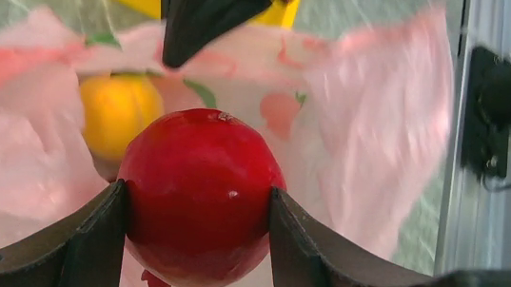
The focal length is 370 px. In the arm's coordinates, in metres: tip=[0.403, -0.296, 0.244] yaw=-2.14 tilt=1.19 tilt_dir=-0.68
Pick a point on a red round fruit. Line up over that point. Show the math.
Red round fruit: at (201, 196)
Where the gripper would land: (201, 194)
Gap right in the image: about -0.005 m
Gap up in the image: about -0.004 m
Image right, in the arm's axes = (cos(yaw), sin(yaw)) = (cos(-2.14), sin(-2.14)) = (-0.539, -0.842)
Image up, in the arm's axes = (-sin(yaw), cos(yaw)) = (0.842, -0.539)
Move = gap right * image right + gap up * image up = -0.005 * (-0.539, -0.842) + (-0.004) * (0.842, -0.539) = (-0.001, 0.006) m
New position = tip + move = (0.403, -0.296) + (-0.001, 0.006) = (0.402, -0.290) m
Length of the move = sqrt((-0.001)^2 + 0.006^2) = 0.006 m
Lined up already (within 0.02 m)? 0.006 < 0.02, so yes
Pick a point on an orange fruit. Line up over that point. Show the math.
Orange fruit: at (120, 110)
Where the gripper would land: (201, 194)
Gap right in the image: about -0.036 m
Gap up in the image: about 0.069 m
Image right, in the arm's axes = (cos(yaw), sin(yaw)) = (cos(-2.14), sin(-2.14)) = (-0.539, -0.842)
Image up, in the arm's axes = (-sin(yaw), cos(yaw)) = (0.842, -0.539)
Move = gap right * image right + gap up * image up = -0.036 * (-0.539, -0.842) + 0.069 * (0.842, -0.539) = (0.078, -0.007) m
New position = tip + move = (0.403, -0.296) + (0.078, -0.007) = (0.481, -0.303) m
Length of the move = sqrt(0.078^2 + (-0.007)^2) = 0.078 m
Lined up already (within 0.02 m)? 0.078 >= 0.02, so no
